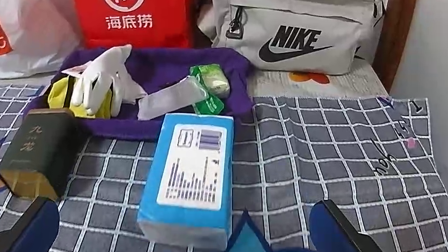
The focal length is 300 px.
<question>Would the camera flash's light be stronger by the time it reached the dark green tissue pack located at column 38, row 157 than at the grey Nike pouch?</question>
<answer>yes</answer>
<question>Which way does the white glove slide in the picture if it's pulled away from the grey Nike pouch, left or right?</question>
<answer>left</answer>
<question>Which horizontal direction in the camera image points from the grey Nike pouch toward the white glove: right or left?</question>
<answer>left</answer>
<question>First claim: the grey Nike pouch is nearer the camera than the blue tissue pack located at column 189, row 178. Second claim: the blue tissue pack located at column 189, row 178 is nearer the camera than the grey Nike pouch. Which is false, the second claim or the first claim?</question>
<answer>the first claim</answer>
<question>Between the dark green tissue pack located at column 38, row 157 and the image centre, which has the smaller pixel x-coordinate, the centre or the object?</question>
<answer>the object</answer>
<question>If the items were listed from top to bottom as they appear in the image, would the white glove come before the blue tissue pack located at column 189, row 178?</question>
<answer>yes</answer>
